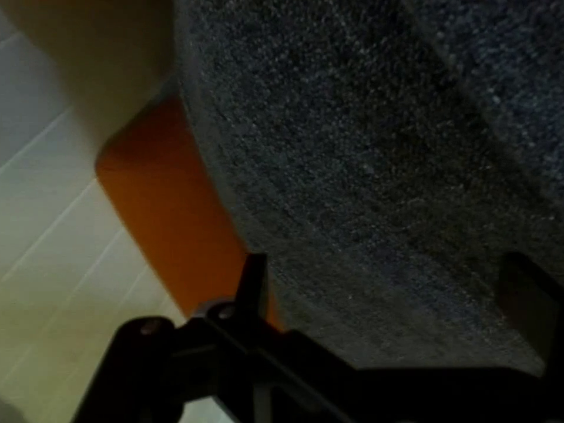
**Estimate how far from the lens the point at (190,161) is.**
42.6 cm

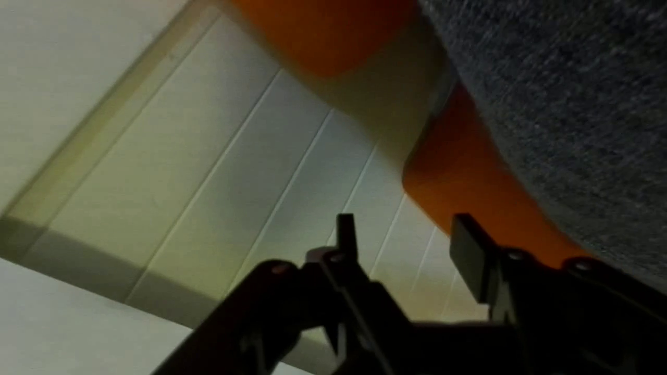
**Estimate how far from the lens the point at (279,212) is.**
41.4 cm

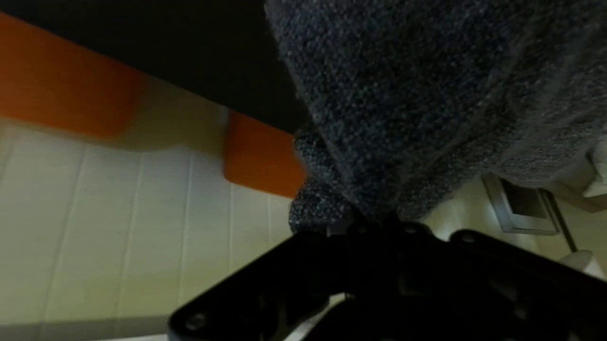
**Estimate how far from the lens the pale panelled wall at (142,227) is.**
52.8 cm

